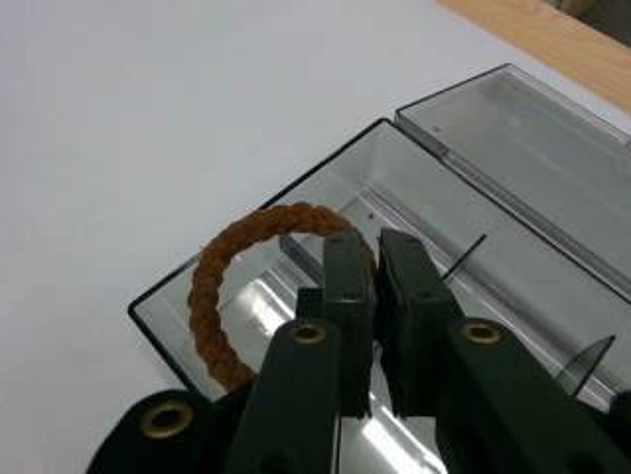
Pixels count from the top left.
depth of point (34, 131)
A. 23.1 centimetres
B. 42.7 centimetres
A. 23.1 centimetres
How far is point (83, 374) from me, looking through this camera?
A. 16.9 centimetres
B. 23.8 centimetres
A. 16.9 centimetres
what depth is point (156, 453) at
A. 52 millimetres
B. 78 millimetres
A. 52 millimetres
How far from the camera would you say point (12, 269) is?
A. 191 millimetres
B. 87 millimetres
A. 191 millimetres
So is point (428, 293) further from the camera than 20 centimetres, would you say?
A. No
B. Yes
A. No
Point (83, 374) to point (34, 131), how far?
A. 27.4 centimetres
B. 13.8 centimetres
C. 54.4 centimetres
B. 13.8 centimetres
